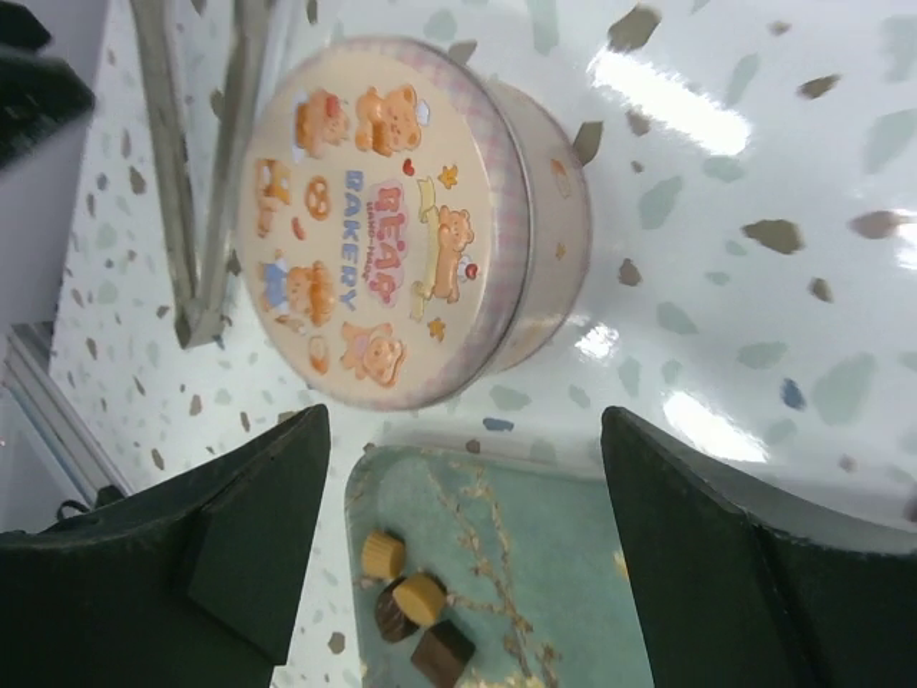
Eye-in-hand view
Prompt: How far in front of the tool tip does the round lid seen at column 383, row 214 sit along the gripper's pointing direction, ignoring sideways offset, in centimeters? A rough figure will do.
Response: 8 centimeters in the pointing direction.

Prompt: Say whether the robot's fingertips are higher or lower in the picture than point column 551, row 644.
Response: The robot's fingertips are higher in the picture.

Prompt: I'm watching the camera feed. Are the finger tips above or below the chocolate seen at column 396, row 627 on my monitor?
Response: The finger tips appear above the chocolate seen at column 396, row 627 in the frame.

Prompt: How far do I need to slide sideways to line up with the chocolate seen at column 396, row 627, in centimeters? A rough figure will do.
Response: It's 4 centimeters left.

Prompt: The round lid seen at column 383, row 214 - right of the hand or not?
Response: no

